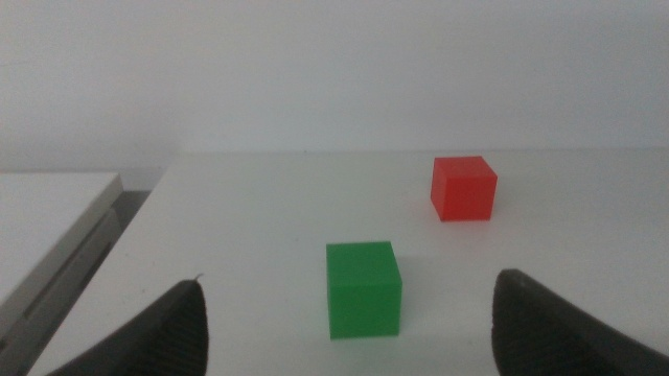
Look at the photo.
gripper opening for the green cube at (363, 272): 5.1 cm
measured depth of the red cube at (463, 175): 47.1 cm
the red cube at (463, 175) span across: 6.7 cm
